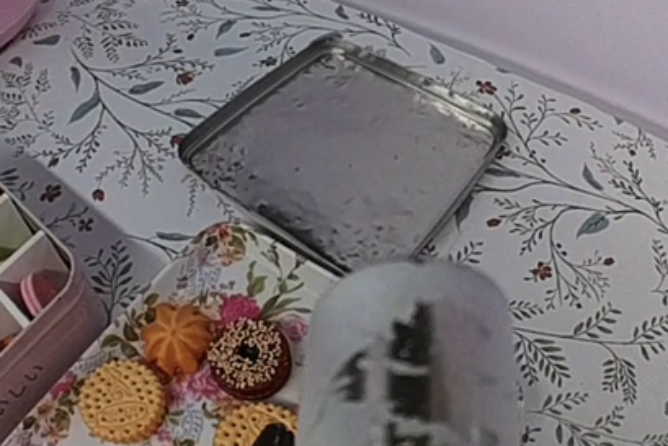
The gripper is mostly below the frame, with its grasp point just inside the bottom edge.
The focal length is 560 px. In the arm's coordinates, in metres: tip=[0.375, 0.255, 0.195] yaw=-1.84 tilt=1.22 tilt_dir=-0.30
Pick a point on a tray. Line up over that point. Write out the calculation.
Tray: at (345, 147)
Spot straight below the gripper: (384, 443)
Error right in the image ≈ -0.009 m
Error up in the image ≈ 0.259 m
Image right, in the arm's axes = (cos(yaw), sin(yaw)) = (cos(-1.84), sin(-1.84)) = (-0.266, -0.964)
Image up, in the arm's axes = (-sin(yaw), cos(yaw)) = (0.964, -0.266)
Move = error right × image right + error up × image up = -0.009 × (-0.266, -0.964) + 0.259 × (0.964, -0.266) = (0.252, -0.060) m
Goal = tip + move = (0.375, 0.255) + (0.252, -0.060) = (0.627, 0.195) m
Length of the move = √(0.252² + (-0.060)²) = 0.259 m
Lined up before moving (within 0.02 m)? 0.259 ≥ 0.02, so no
